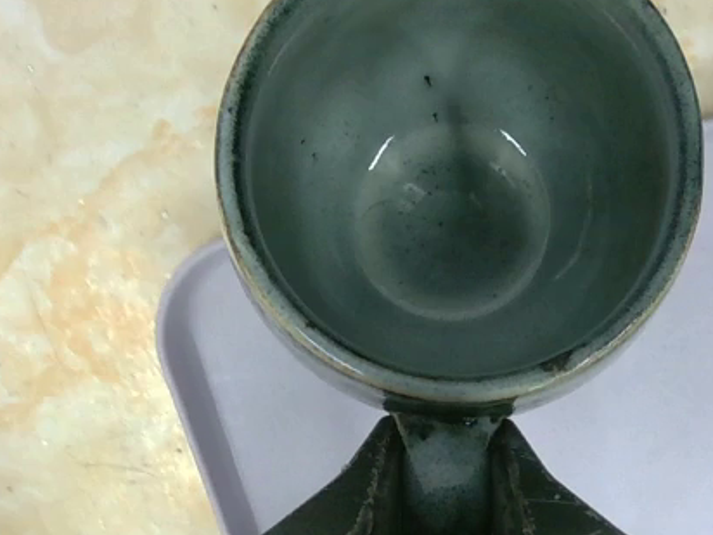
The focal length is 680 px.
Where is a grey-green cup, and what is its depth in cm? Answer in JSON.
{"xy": [459, 148], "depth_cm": 13.6}
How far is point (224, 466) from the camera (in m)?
0.238
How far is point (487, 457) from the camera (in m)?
0.124
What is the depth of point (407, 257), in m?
0.137
